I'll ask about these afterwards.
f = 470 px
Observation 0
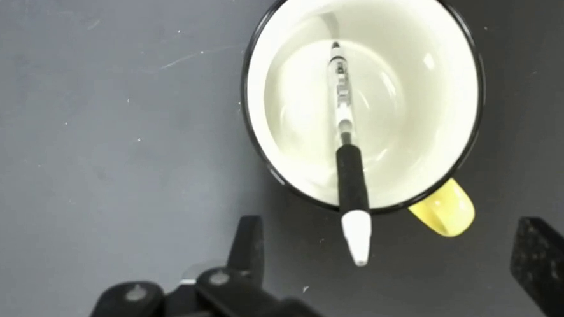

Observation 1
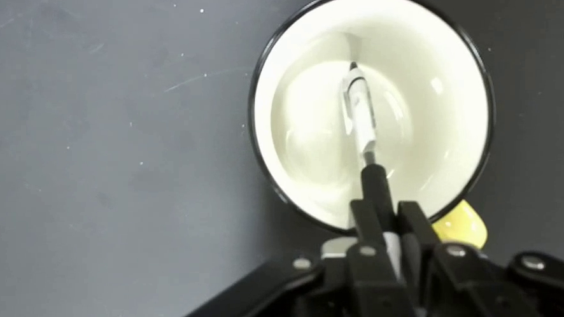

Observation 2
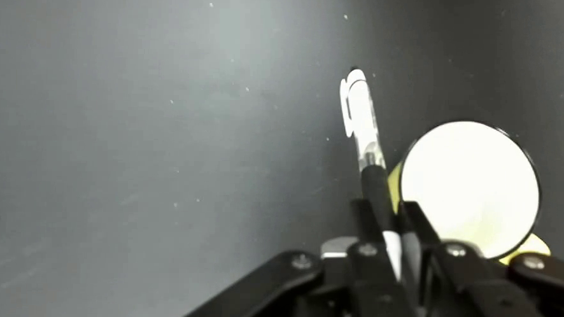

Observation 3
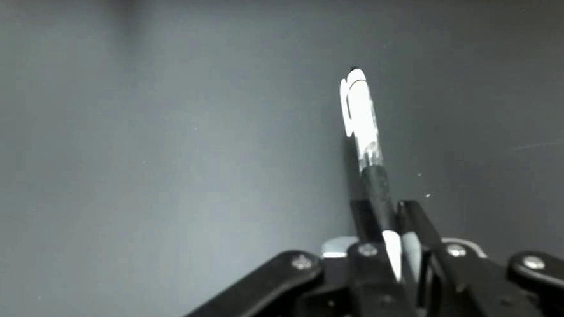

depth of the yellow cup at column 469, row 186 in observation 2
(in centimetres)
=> 35.2cm
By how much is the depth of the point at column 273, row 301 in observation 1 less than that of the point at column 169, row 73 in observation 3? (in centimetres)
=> 18.8cm
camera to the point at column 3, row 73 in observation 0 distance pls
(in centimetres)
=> 26.2cm
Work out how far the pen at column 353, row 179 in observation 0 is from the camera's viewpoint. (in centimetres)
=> 17.3cm
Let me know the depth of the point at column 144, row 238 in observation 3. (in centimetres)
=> 22.6cm
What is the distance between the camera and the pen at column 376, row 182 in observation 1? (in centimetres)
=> 17.6cm
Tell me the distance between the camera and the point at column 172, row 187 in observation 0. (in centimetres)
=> 26.5cm
